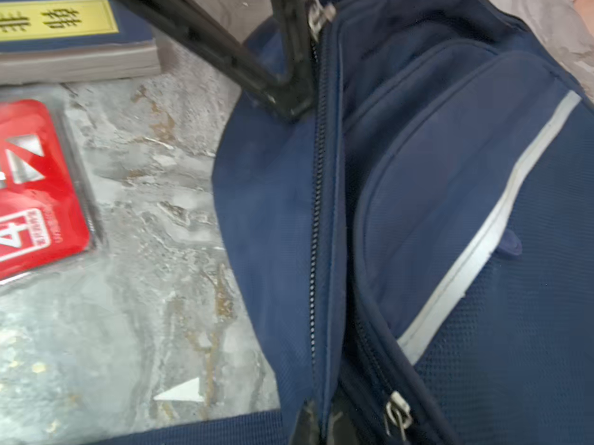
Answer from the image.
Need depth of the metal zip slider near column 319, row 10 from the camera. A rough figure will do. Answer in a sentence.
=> It's about 11 centimeters away.
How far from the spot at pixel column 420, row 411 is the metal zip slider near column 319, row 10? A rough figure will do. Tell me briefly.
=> About 13 centimeters, straight-line.
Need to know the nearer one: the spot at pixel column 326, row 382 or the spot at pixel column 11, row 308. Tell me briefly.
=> Closer: the spot at pixel column 326, row 382
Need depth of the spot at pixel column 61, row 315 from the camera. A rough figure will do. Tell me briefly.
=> 14 centimeters, roughly.
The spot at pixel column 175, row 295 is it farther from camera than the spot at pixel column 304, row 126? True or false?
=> True.
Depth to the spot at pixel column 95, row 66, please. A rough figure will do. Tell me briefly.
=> Somewhere near 18 centimeters.
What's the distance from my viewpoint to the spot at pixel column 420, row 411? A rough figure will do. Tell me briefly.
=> Somewhere near 10 centimeters.
